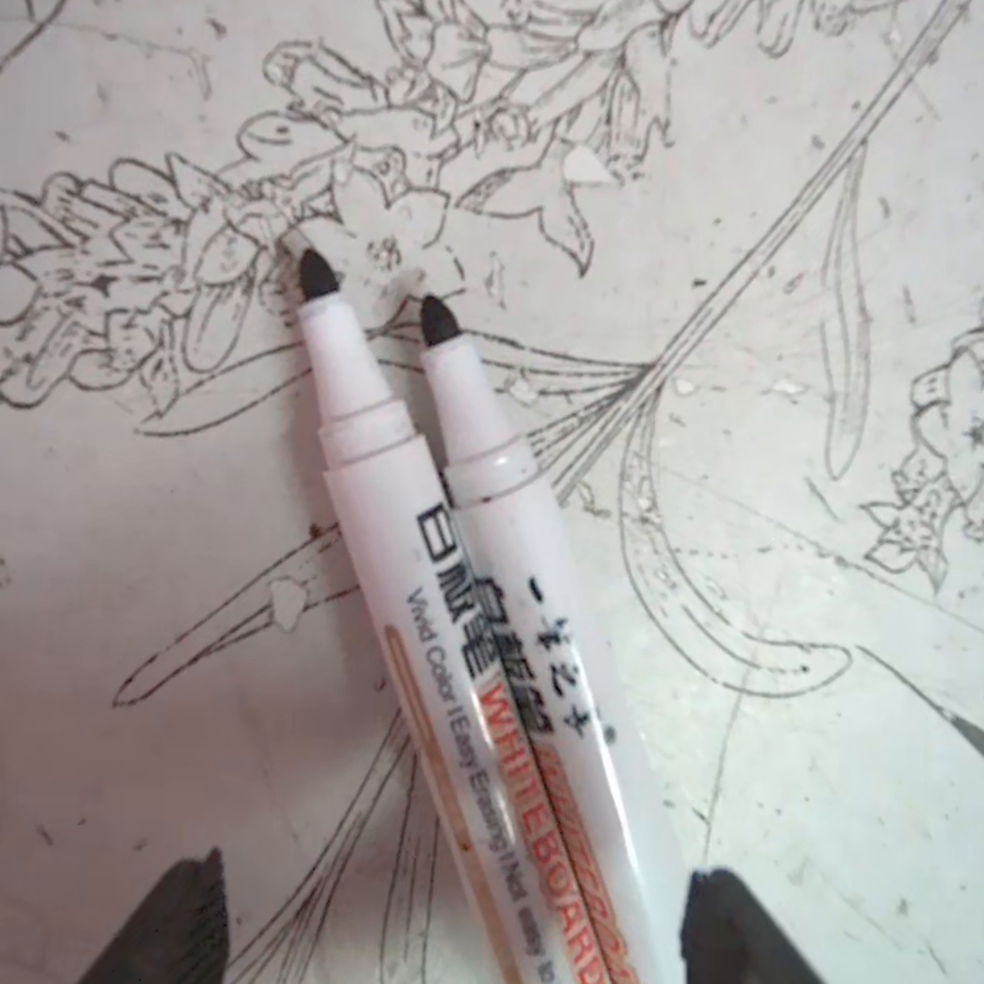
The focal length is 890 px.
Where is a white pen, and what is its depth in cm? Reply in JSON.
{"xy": [383, 482], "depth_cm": 10.8}
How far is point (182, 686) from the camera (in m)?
0.115
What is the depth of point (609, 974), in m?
0.116
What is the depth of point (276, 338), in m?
0.118
